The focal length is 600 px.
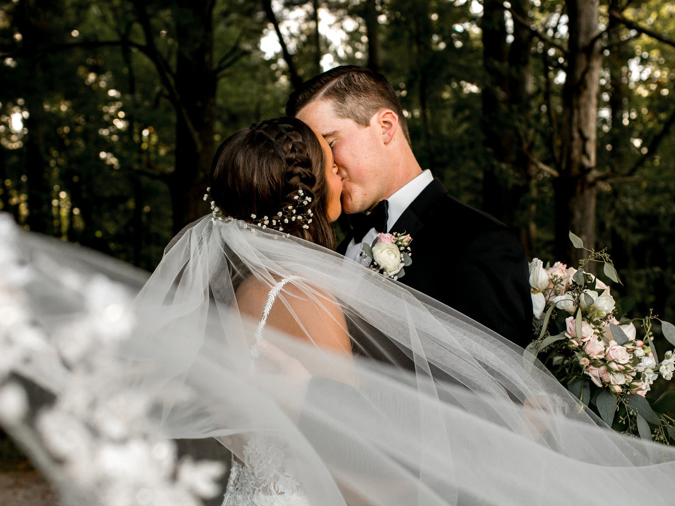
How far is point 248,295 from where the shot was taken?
224cm

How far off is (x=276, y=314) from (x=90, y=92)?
8996mm

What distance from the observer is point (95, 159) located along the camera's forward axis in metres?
10.3

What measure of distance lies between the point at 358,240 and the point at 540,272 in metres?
0.96

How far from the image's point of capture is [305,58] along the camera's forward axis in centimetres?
1312

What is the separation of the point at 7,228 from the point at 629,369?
88.9 inches

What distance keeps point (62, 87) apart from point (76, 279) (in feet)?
22.6

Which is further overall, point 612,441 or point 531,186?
point 531,186

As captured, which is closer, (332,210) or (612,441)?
(612,441)

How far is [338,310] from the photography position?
215 centimetres

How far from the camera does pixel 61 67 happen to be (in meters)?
7.72

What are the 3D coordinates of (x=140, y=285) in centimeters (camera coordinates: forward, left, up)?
(213, 70, -12)

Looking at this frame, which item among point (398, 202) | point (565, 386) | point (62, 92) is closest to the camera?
point (565, 386)

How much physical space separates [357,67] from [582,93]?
1.72m

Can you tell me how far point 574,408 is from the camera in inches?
83.9

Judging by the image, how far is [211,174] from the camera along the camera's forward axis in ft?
8.27

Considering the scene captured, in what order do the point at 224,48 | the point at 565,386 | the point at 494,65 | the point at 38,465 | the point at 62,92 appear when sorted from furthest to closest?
the point at 224,48 > the point at 62,92 > the point at 494,65 > the point at 565,386 > the point at 38,465

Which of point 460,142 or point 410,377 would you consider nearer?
point 410,377

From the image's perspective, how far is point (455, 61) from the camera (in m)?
7.19

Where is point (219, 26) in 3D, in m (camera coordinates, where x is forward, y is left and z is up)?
(10.69, 2.11, 4.05)

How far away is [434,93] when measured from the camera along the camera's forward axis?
305 inches

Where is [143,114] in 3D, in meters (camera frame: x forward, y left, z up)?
(8.99, 2.91, 2.08)

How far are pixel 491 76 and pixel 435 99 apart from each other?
1250mm
